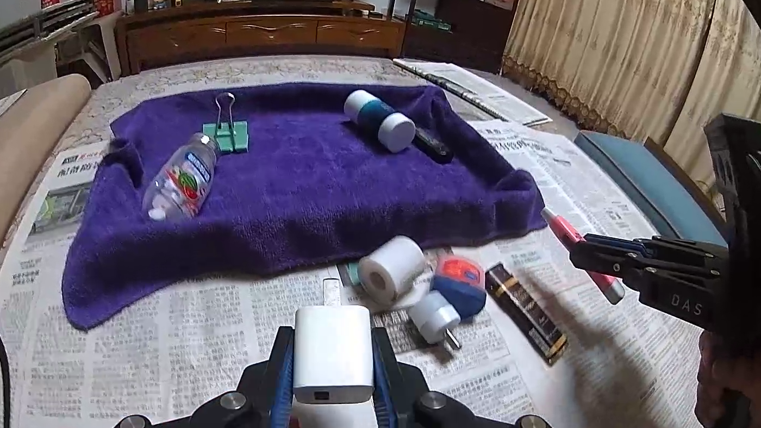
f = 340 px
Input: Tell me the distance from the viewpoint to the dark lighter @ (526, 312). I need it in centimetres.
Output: 19.2 centimetres
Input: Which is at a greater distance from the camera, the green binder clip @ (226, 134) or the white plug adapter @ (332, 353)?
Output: the green binder clip
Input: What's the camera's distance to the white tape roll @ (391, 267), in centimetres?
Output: 18.1 centimetres
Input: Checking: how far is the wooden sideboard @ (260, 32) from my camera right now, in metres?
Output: 1.665 metres
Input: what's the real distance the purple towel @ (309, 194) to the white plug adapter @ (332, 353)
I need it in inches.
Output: 6.7 inches
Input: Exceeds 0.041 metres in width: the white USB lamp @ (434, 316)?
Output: no
